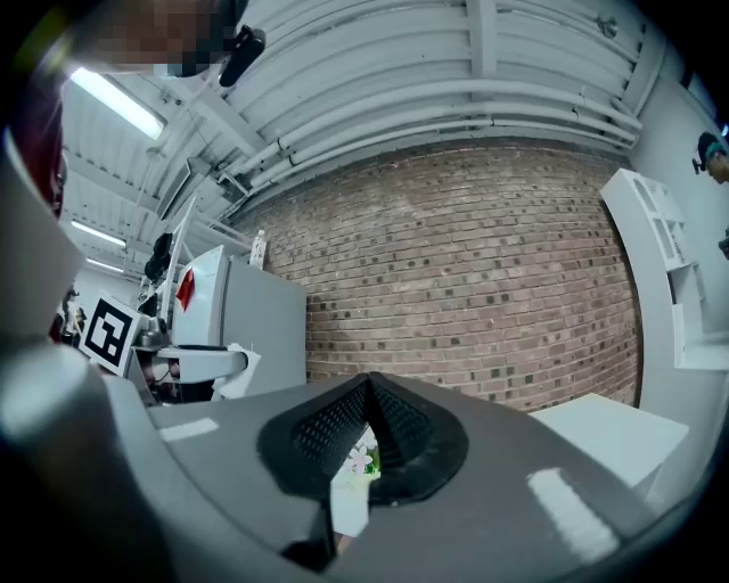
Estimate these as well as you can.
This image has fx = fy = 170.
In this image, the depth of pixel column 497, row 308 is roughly 70.8 cm.
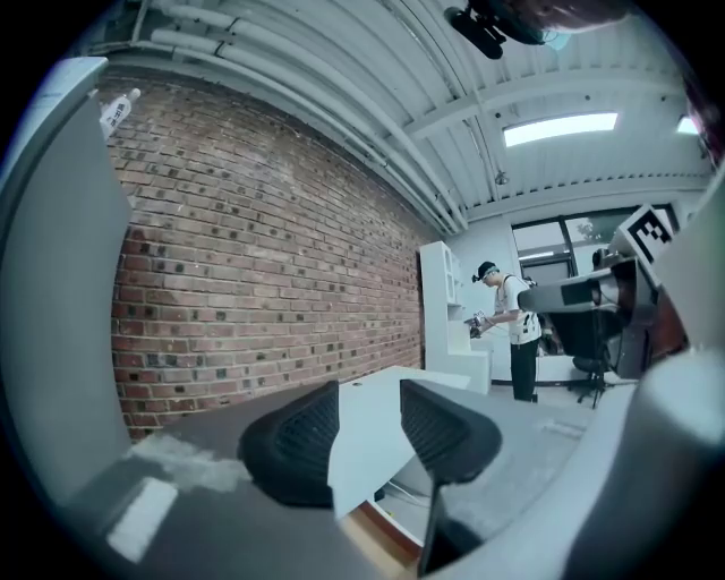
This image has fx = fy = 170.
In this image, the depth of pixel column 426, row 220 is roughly 226.3 cm.
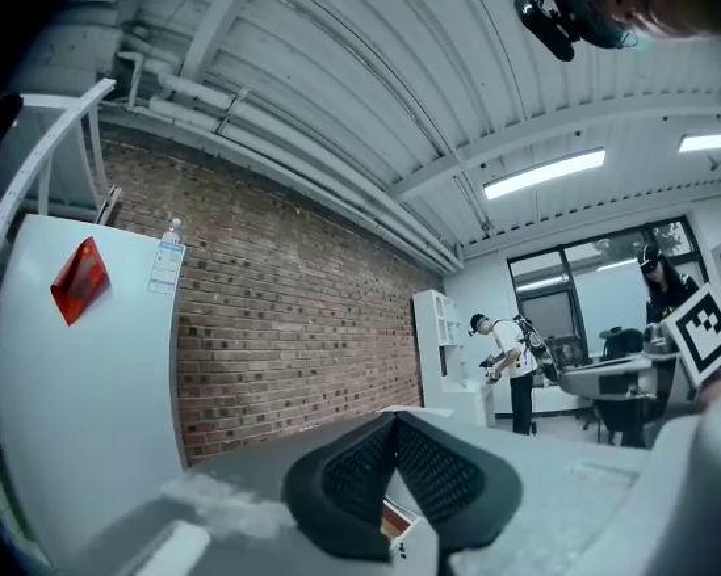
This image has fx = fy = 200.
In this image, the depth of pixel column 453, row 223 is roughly 254.0 cm.
